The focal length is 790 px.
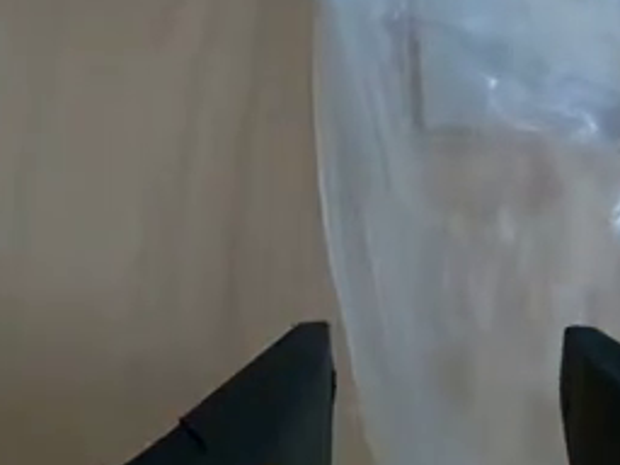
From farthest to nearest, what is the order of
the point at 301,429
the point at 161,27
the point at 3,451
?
the point at 161,27 > the point at 3,451 > the point at 301,429

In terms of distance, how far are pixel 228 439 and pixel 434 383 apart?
0.312 feet

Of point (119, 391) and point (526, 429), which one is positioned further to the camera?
point (526, 429)

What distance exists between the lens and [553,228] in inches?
7.11

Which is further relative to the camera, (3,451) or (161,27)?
(161,27)

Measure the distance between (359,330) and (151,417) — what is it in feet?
0.141

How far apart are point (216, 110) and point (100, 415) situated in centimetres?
5.8

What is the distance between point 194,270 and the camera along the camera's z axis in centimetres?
14.3

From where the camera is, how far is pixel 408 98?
0.554ft

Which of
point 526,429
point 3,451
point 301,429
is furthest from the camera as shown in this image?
point 526,429

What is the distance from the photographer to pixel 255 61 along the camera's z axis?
0.155 m

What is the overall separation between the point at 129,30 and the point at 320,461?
0.294 ft

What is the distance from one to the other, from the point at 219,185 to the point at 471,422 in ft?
0.234

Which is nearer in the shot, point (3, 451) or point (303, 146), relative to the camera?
point (3, 451)

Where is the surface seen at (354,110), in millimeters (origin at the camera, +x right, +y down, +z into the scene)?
(10, -25, 163)

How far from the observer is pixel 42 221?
13.4 cm

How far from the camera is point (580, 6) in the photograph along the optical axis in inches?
7.74

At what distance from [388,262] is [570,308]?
4.9 centimetres

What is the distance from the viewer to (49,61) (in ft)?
0.454

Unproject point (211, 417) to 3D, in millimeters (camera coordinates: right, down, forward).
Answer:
(-9, 18, 77)

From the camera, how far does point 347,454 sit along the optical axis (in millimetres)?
150

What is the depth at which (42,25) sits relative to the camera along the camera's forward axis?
5.47 inches

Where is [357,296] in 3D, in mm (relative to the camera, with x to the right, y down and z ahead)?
(10, 13, 156)
